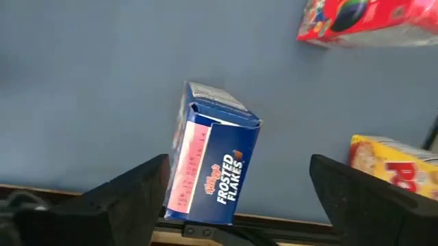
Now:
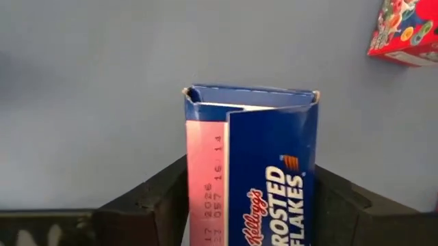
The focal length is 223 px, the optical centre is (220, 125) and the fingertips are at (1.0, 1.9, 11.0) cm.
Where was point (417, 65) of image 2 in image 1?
[329, 47]
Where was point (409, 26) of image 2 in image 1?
[319, 20]
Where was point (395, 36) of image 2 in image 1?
[312, 27]
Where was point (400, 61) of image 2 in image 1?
[317, 44]
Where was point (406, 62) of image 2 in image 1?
[322, 45]
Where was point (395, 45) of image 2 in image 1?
[311, 35]
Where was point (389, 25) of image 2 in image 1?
[309, 17]
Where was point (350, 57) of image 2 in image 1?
[284, 40]
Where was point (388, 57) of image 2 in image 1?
[309, 42]
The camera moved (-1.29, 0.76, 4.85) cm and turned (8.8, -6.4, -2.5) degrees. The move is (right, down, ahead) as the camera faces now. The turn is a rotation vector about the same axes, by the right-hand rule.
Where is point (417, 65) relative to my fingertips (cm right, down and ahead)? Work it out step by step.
Match in image 1: (329, 47)
Lens distortion: small
Corrected for the turn = (329, 47) rotated by (-8.8, 6.4, 2.5) degrees = (359, 86)
Shift in x = 359 - 417 = -58 px
Pixels from centre = 359 - 220 = 139 px
Depth = (focal length * move right - pixels from centre * move ahead) / shift = (223 * (-1.29) - 139 * 4.85) / (-58) = (-287.67 - 674.15) / (-58) = -961.82 / (-58) = 16.6 cm
Right of the camera ~ 14.9 cm
Down from the camera ~ -4.5 cm
From the fingertips = (right, down, depth) - fingertips = (14.9, -4.5, 16.6) - (1.0, 1.9, 11.0) = (13.9, -6.4, 5.6) cm
If I closed now, would that point be between the fingertips? no
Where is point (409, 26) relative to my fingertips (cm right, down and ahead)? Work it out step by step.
Match in image 1: (319, 20)
Lens distortion: small
Corrected for the turn = (319, 20) rotated by (-8.8, 6.4, 2.5) degrees = (347, 59)
Shift in x = 347 - 409 = -62 px
Pixels from centre = 347 - 220 = 127 px
Depth = (focal length * move right - pixels from centre * move ahead) / shift = (223 * (-1.29) - 127 * 4.85) / (-62) = (-287.67 - 615.95) / (-62) = -903.62 / (-62) = 14.6 cm
Right of the camera ~ 12.6 cm
Down from the camera ~ -6.6 cm
From the fingertips = (right, down, depth) - fingertips = (12.6, -6.6, 14.6) - (1.0, 1.9, 11.0) = (11.6, -8.5, 3.6) cm
If I closed now, would that point be between the fingertips? no
